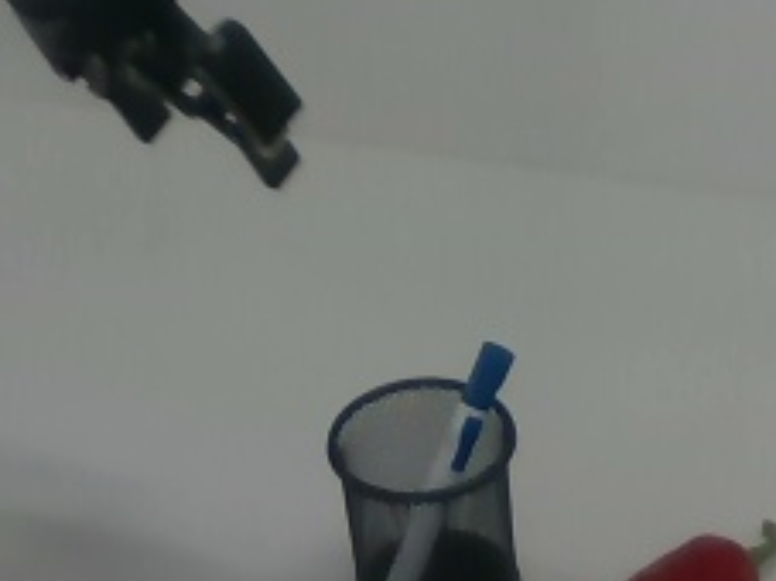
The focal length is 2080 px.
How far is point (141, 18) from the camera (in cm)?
90.8
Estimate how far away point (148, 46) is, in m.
0.93
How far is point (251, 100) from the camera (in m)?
0.92
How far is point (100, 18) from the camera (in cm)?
89.9
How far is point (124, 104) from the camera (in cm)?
102.5
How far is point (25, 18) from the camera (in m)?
0.91
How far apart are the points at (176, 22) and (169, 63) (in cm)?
1.9
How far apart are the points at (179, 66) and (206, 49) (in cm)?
2.5
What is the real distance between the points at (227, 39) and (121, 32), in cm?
4.6
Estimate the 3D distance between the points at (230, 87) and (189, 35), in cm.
3.2
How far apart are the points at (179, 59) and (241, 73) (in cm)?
3.0
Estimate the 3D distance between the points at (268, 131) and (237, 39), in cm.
4.7
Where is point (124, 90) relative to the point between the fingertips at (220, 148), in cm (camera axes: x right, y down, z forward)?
-4.7, -2.9, 0.4
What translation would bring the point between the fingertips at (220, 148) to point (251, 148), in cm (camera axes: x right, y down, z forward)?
1.5, 0.2, -5.7
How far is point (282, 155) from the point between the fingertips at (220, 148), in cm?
6.0
